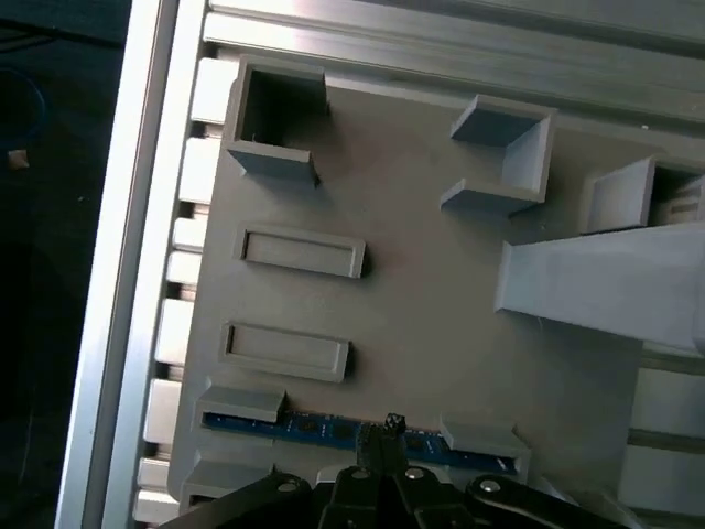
**Question:** Is the spot at pixel (x=671, y=447) less than 6.2 inches away from where the picture was taken?
**Answer:** Nope

**Question:** Measure the spot at pixel (x=647, y=435) to the spot at pixel (x=346, y=301), straight line. Use inches.
**Answer:** Approx. 6.6 inches

**Question:** From where this photo was taken, how far away is the spot at pixel (x=618, y=311) in inches?
**Answer:** Approx. 4.5 inches

**Question:** Report the depth value at the spot at pixel (x=647, y=435). Use inches.
**Answer:** Approx. 8.6 inches

